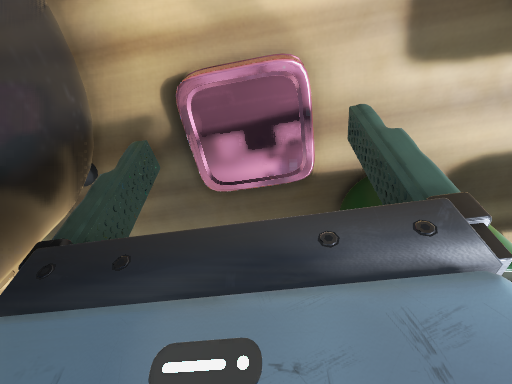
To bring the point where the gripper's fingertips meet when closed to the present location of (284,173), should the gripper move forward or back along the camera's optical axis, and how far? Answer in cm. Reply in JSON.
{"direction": "forward", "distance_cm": 2.6}

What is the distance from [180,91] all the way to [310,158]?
0.283ft

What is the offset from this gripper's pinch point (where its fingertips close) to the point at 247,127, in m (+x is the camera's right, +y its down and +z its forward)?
(0.000, -0.009, 0.008)

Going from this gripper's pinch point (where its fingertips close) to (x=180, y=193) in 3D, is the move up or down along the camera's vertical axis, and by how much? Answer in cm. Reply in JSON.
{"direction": "down", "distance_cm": 3.1}

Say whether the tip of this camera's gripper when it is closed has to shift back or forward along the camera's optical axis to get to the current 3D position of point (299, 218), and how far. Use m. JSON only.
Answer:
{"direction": "back", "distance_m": 0.083}

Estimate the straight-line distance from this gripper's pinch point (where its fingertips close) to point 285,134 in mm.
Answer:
26

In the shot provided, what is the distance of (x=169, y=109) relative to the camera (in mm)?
170

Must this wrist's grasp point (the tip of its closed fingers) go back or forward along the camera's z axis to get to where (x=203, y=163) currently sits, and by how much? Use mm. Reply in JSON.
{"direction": "forward", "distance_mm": 21}

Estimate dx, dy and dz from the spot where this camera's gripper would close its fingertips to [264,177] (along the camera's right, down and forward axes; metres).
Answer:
(0.011, 0.020, 0.027)

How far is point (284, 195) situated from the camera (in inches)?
8.09

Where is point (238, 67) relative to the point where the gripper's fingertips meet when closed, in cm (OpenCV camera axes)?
(-0.4, -3.6, -1.0)

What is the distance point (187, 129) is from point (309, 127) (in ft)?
0.238

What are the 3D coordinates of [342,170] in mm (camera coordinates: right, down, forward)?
(63, -16, 193)

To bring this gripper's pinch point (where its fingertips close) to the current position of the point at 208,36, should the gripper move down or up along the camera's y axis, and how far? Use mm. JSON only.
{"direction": "up", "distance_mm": 57}

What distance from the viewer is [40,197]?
12.4 centimetres

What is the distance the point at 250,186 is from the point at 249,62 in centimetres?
7.6

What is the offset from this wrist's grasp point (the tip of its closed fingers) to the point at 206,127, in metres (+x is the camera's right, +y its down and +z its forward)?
(-0.025, -0.009, 0.009)

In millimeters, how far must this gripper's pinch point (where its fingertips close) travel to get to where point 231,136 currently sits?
16

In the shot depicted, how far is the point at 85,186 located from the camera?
195mm

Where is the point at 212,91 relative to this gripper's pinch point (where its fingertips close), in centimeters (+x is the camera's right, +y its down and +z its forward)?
(-1.9, -2.6, -0.3)
